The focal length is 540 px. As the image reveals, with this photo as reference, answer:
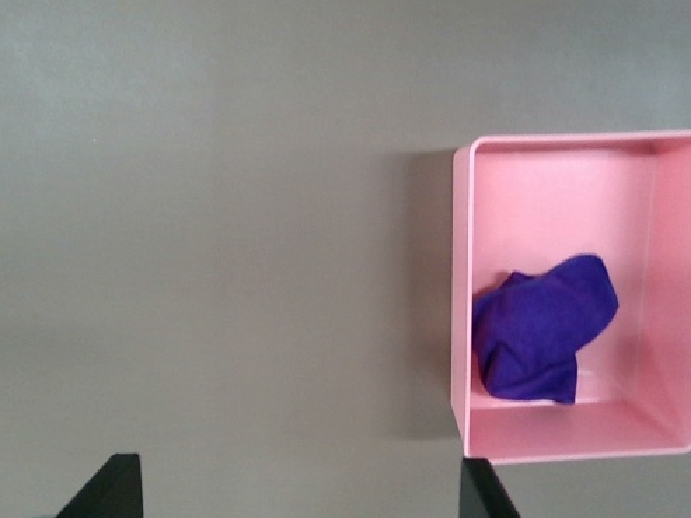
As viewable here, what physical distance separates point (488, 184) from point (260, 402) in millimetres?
353

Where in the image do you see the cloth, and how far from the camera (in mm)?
[543, 326], 582 mm

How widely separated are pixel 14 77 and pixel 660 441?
0.761 metres

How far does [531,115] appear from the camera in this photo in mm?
572

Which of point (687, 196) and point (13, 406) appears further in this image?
point (13, 406)

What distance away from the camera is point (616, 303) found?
60.3 centimetres

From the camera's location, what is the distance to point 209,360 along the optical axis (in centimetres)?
60.7

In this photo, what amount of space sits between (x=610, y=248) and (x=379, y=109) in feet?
0.982

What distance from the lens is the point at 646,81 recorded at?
22.44 inches

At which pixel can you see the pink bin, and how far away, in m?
[681,284], 0.555 m

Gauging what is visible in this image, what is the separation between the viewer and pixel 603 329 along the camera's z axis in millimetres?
601

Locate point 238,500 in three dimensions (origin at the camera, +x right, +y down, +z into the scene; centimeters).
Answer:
(-12.9, 29.2, 64.3)

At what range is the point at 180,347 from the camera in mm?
602

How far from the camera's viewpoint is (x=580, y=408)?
2.063 feet

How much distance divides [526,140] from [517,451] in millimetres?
311

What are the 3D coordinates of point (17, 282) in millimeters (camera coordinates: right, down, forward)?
(-355, 25, 579)

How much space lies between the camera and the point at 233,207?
0.573m

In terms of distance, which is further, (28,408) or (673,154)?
(28,408)
